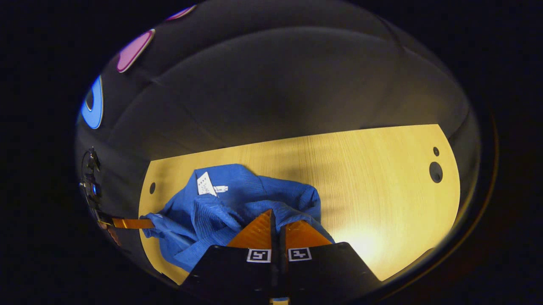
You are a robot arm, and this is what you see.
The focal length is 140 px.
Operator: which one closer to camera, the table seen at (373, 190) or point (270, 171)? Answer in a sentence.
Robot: Of the table seen at (373, 190) and point (270, 171), nearest the camera position is the table seen at (373, 190).
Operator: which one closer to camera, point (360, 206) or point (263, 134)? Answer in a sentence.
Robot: Of point (360, 206) and point (263, 134), nearest the camera position is point (360, 206).
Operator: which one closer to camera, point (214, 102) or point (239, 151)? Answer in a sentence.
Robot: Of point (214, 102) and point (239, 151), nearest the camera position is point (214, 102).
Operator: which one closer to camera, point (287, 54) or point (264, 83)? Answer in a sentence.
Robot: Of point (287, 54) and point (264, 83), nearest the camera position is point (287, 54).
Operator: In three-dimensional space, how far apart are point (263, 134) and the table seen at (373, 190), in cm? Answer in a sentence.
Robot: The direct distance between point (263, 134) and the table seen at (373, 190) works out to 27.3 cm.
